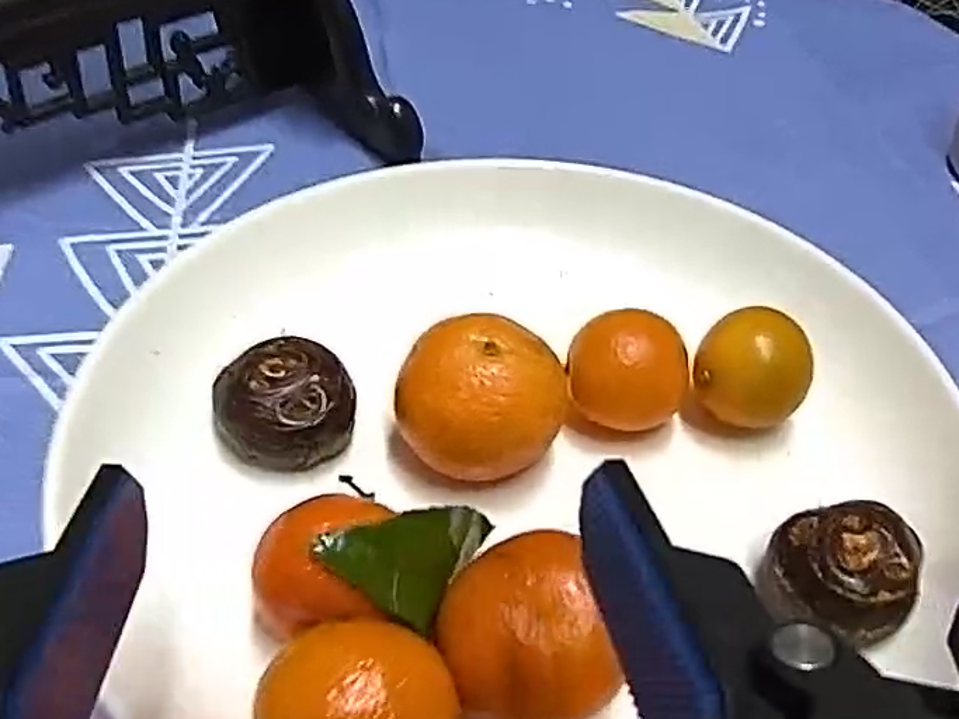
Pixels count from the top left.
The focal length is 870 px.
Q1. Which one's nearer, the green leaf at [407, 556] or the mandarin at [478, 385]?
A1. the green leaf

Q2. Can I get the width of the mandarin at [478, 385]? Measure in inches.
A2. ~1.7 in

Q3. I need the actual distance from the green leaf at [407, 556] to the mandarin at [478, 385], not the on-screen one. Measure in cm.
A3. ~5.6 cm

